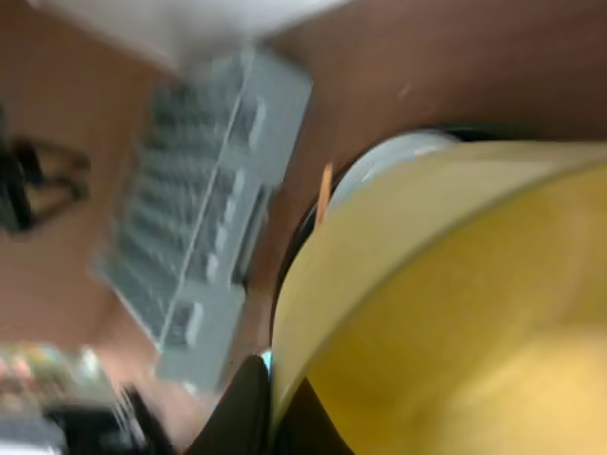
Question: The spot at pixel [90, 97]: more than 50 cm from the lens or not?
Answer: yes

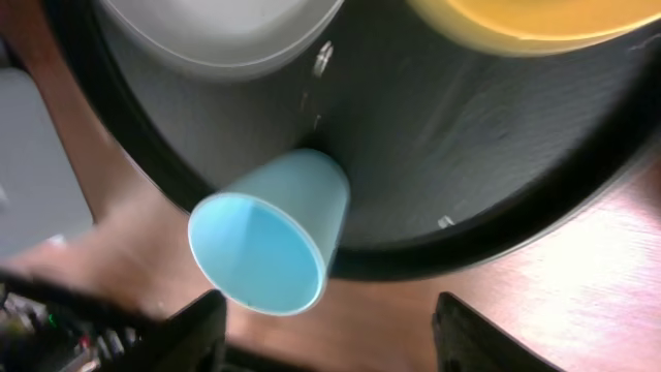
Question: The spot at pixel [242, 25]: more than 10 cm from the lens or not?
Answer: yes

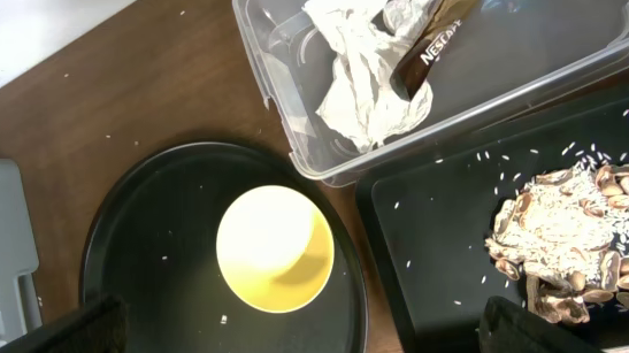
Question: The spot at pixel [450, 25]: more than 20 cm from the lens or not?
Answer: yes

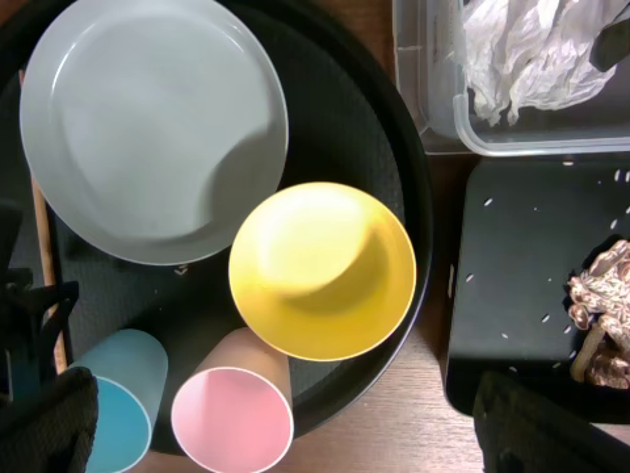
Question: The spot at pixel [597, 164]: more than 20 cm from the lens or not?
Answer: yes

